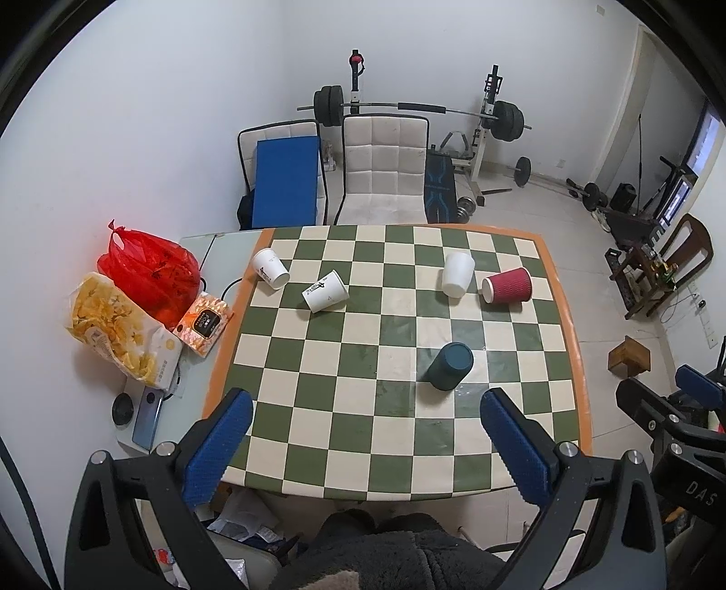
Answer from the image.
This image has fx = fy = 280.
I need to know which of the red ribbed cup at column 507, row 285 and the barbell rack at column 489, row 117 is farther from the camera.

barbell rack

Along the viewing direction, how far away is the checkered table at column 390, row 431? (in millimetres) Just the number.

486

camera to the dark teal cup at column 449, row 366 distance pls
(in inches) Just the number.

17.3

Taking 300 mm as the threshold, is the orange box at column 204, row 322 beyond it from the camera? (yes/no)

yes

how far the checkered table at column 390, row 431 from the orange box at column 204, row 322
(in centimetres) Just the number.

46.2

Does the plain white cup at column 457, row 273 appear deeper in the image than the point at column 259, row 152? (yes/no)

no

